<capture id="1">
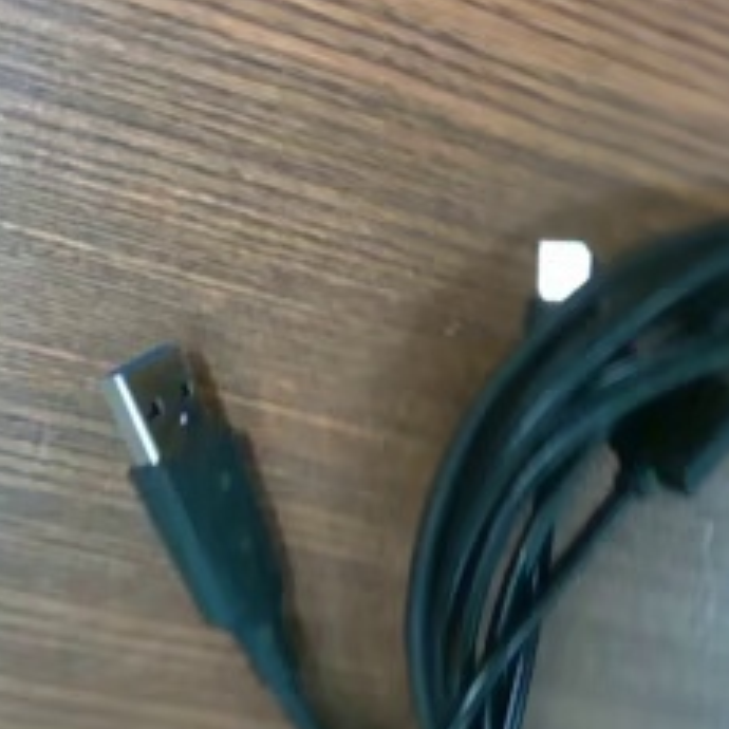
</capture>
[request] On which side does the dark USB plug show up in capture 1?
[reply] Left.
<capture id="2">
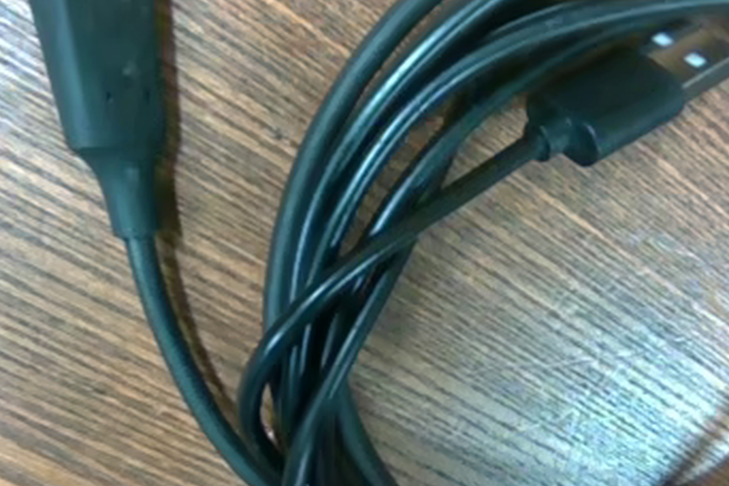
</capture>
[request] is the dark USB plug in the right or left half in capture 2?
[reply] Right.
